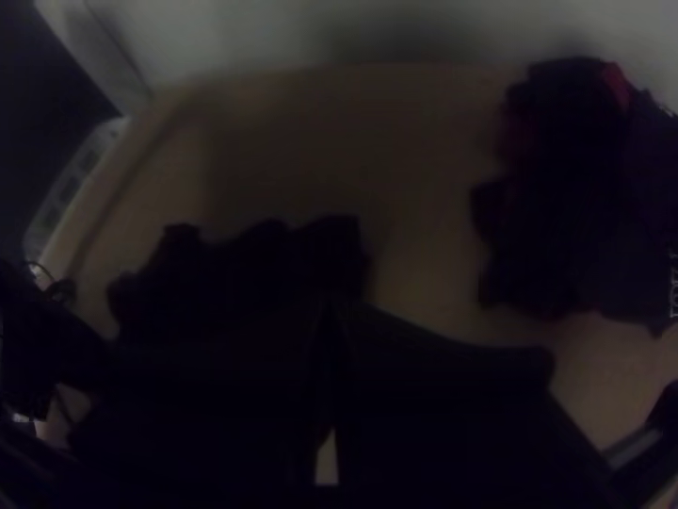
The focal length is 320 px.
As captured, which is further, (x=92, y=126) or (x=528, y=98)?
(x=92, y=126)

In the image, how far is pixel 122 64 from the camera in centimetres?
93.9

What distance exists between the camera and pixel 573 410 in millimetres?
191

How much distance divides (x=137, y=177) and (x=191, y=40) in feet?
1.58

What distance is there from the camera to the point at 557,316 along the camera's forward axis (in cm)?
21.7

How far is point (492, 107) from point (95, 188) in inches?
34.30

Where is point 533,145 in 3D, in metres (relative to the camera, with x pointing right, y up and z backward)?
(0.185, 0.097, -0.253)

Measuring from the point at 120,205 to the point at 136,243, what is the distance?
0.16 meters

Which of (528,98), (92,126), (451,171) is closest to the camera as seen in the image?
(528,98)

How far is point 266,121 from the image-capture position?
1.609 feet

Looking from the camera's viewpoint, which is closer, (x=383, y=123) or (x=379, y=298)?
(x=379, y=298)

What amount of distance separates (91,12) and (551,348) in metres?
1.54

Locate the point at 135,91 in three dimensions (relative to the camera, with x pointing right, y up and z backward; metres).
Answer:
(-0.931, 0.709, -1.115)

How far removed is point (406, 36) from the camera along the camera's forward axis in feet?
1.68

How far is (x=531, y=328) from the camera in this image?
9.31 inches

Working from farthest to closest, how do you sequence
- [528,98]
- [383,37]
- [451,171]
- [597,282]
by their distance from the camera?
1. [383,37]
2. [451,171]
3. [528,98]
4. [597,282]

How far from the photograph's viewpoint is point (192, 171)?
0.50 metres

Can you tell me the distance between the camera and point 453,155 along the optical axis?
0.34m

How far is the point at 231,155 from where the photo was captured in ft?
1.57

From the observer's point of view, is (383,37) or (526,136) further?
(383,37)

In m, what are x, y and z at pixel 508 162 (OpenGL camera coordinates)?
(0.183, 0.094, -0.304)

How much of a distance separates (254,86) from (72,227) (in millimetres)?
573

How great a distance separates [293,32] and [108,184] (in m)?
0.56
